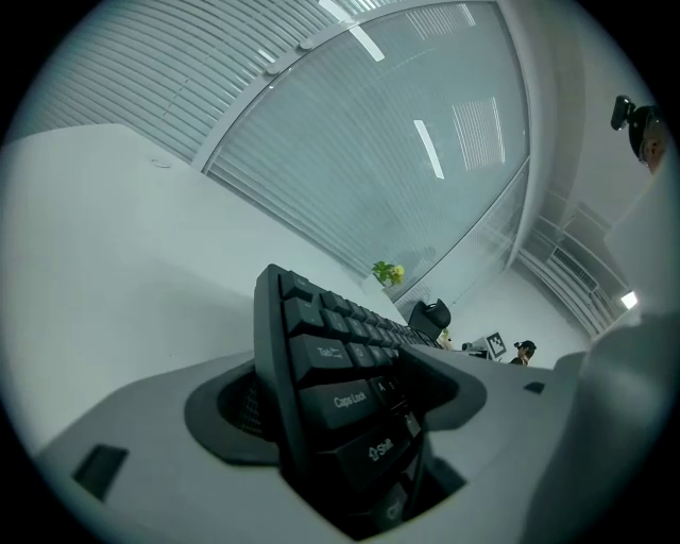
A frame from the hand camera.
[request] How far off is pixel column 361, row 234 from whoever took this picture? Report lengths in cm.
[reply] 59.6
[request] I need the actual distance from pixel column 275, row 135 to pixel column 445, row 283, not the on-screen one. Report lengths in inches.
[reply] 49.4
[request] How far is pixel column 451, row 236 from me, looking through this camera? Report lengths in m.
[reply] 0.782
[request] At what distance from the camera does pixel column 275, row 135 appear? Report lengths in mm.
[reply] 331
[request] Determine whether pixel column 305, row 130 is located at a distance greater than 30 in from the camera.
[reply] No
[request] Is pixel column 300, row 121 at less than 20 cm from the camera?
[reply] No
